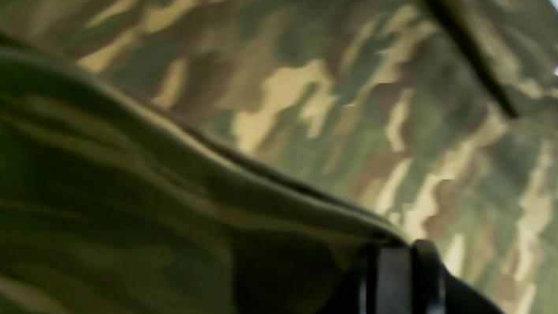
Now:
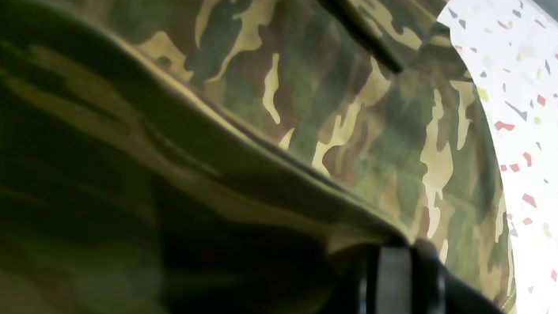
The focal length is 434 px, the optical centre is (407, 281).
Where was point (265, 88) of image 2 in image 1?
[391, 119]
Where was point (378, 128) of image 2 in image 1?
[486, 168]
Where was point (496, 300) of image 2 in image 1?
out of view
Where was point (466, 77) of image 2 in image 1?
out of view
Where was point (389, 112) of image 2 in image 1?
[499, 154]
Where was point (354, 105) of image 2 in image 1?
[468, 144]
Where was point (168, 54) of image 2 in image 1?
[319, 80]
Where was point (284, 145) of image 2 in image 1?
[398, 172]
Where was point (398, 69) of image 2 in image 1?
[515, 115]
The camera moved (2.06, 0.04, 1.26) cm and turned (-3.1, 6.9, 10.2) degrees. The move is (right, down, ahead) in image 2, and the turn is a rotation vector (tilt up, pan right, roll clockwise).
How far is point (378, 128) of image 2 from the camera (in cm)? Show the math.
Match in image 1: (486, 168)
Lens distortion: small
Corrected for the turn = (486, 168) rotated by (3.1, -6.9, -10.2) degrees = (411, 136)
Parallax in x = 411 - 378 = 33 px
Pixels from centre = 411 - 407 = 4 px
Depth = (focal length × move right - pixels from centre × move ahead) / parallax = (434 × 2.06 - 4 × 1.26) / 33 = (894.04 - 5.04) / 33 = 889 / 33 = 26.9 cm
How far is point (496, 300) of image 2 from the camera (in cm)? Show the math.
Match in image 1: out of view, so can't triangulate
Depth ≈ 27.4 cm
